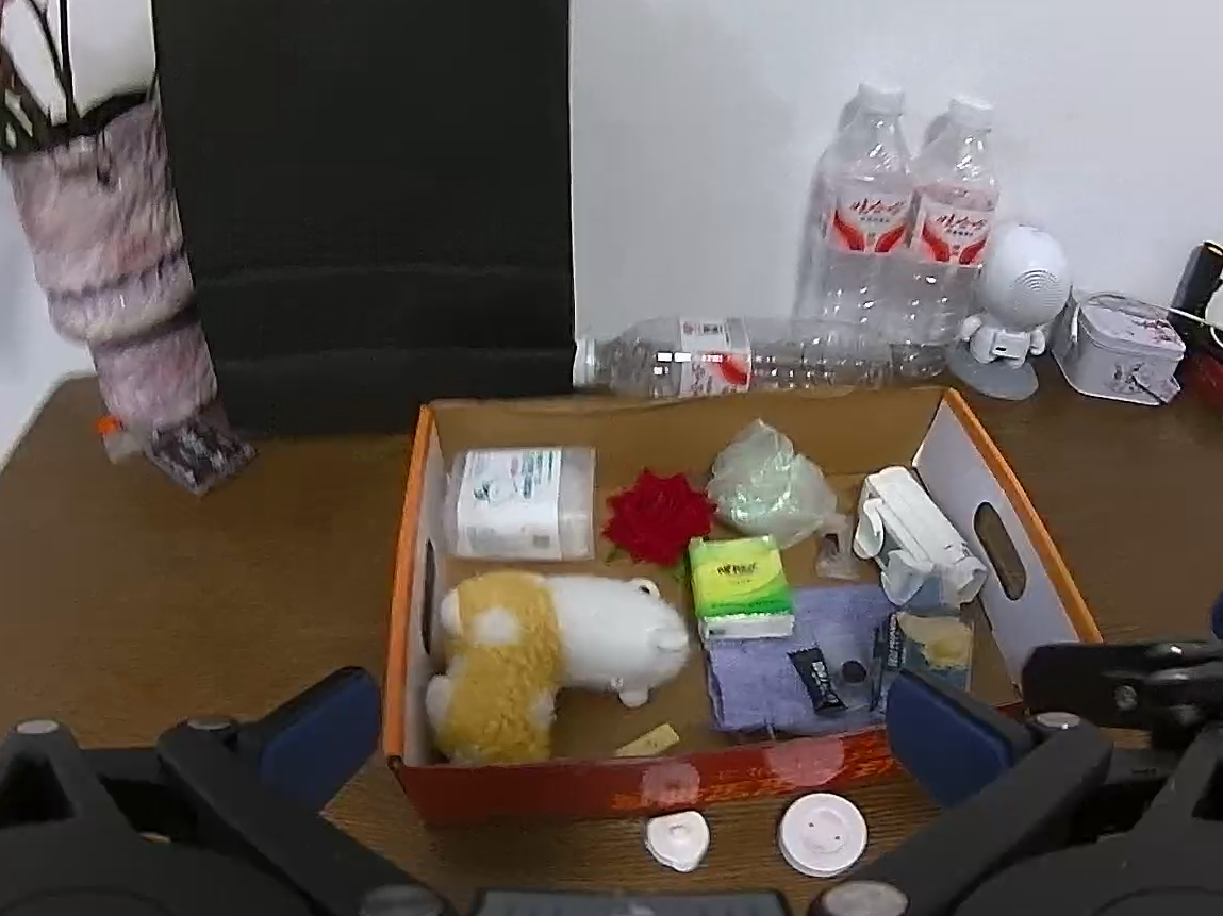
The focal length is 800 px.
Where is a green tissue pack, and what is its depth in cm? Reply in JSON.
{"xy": [739, 588], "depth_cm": 40.8}
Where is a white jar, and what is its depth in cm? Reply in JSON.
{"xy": [524, 503], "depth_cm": 43.2}
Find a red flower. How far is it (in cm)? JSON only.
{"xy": [659, 517], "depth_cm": 45.0}
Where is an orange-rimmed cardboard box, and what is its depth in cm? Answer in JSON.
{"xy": [407, 572], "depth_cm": 35.8}
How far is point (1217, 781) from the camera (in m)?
0.073
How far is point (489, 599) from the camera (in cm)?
36.4
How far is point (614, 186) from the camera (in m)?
0.554
